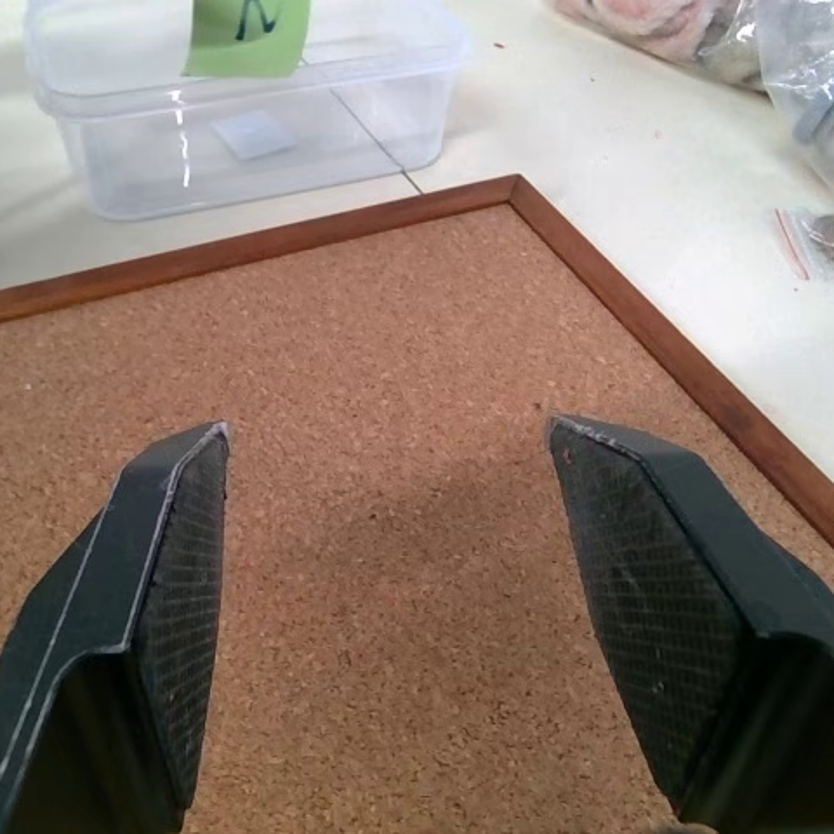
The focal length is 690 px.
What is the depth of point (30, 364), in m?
0.26
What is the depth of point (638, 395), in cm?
25.1
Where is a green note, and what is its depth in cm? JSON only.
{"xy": [254, 39], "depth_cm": 28.1}
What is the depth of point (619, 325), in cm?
27.7
